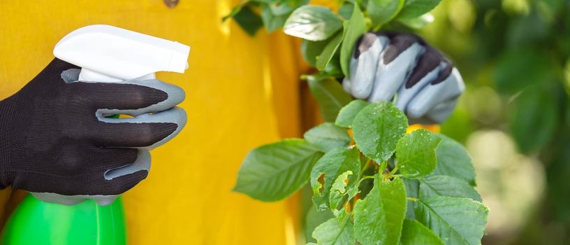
For the green leaf @ (276, 169), is its width over 70 mm? Answer yes or no. -> no
Any idea how wide the leaf with water droplet @ (379, 129) is, in mm? Reply in plain English. -> My estimate is 41 mm.
how far away is the leaf with water droplet @ (379, 129) from the camera in this shot
(in mm) Reply in plain English. -> Close to 727 mm.
